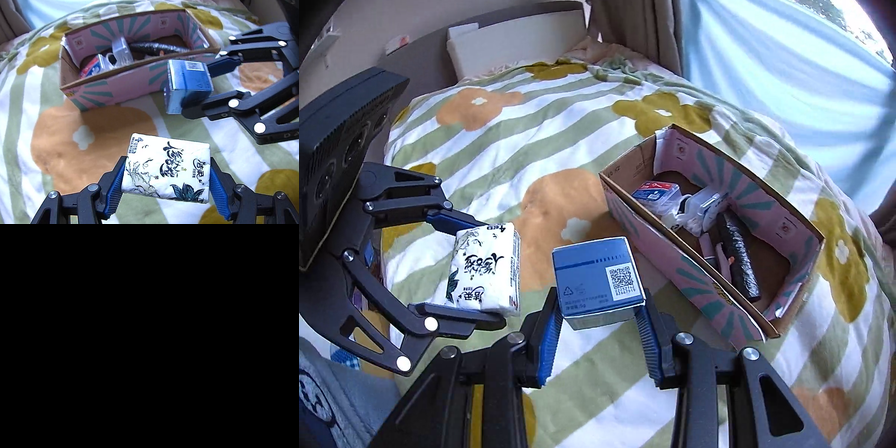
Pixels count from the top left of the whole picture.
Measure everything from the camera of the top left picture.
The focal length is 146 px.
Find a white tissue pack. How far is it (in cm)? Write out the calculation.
Pixel: (167, 169)
Endpoints: (125, 162), (209, 174)
Size in pixels = sqrt((209 - 125)**2 + (174 - 162)**2) = 85 px
True size ~ 6.3 cm
Depth = focal length * true size / size in pixels = 146 * 6.3 / 85 = 10.8 cm
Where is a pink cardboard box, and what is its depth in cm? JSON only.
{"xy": [120, 89], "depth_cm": 24.0}
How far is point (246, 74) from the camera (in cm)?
32.6
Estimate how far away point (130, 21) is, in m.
0.263
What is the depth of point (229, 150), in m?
0.247
